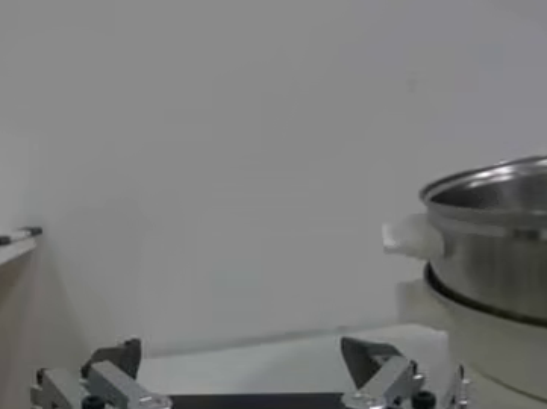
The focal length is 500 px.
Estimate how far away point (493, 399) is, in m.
0.36
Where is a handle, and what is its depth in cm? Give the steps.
Position in the image: (412, 238)
Endpoints: (382, 237), (441, 237)
Apparent span = 441 − 382 = 59 px
Actual span ≈ 4.7 cm
Depth = focal length × actual span ÷ apparent span = 500 × 4.7 ÷ 59 = 39.8 cm
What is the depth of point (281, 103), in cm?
67.1
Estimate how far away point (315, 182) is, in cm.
68.6
